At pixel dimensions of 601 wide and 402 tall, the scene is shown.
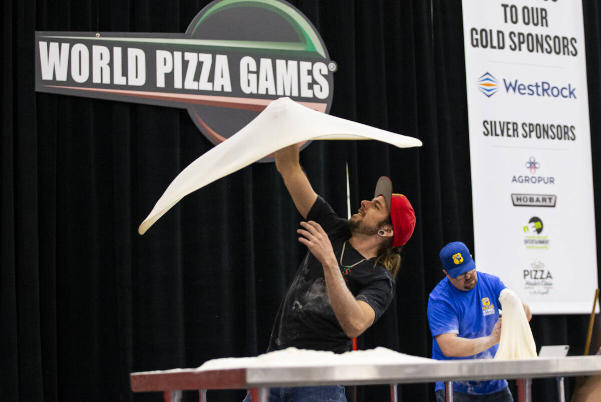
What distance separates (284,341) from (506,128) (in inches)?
179

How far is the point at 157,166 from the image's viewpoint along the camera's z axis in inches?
267

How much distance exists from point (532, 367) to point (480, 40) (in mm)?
5845

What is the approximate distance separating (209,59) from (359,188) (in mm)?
1140

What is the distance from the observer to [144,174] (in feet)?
22.1

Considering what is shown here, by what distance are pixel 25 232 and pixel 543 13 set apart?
393 cm

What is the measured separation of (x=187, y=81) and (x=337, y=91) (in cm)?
97

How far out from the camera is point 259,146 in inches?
157

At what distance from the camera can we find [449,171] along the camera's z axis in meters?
7.93

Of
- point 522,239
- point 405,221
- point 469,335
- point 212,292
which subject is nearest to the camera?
point 405,221

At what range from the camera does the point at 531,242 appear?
26.6 feet

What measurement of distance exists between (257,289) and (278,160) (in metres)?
2.59

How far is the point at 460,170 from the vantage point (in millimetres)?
8109

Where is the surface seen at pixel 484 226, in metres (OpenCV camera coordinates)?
(1.06, 0.15, 7.97)

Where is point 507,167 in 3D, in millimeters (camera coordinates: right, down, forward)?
(1222, -196, 8148)

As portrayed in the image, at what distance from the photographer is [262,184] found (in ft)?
23.4

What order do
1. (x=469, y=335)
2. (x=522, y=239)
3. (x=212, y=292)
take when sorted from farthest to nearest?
(x=522, y=239), (x=212, y=292), (x=469, y=335)

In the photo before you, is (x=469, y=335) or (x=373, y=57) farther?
(x=373, y=57)

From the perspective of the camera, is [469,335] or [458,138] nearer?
[469,335]

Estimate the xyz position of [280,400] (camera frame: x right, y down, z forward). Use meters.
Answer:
(-0.05, 0.54, 3.74)

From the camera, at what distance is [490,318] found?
5.84m

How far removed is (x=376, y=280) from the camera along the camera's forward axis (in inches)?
163

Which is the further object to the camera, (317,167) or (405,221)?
(317,167)
